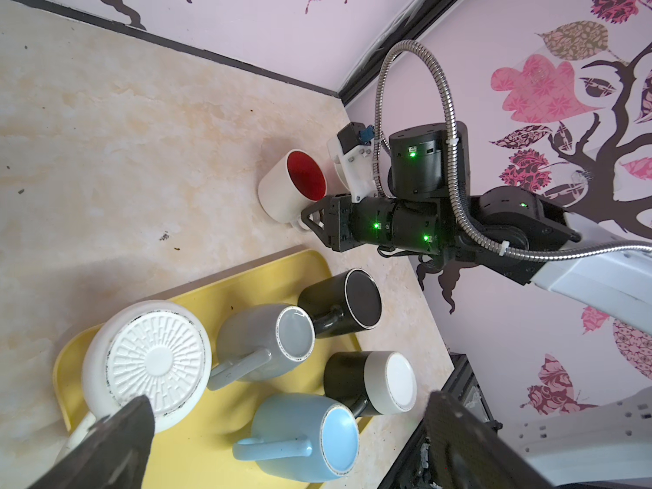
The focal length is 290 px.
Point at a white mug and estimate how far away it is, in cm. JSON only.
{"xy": [291, 187], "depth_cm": 41.5}
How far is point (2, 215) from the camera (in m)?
0.26
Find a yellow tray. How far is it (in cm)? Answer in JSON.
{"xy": [196, 483], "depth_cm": 28.8}
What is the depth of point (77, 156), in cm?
32.0
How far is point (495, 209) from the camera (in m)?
0.27
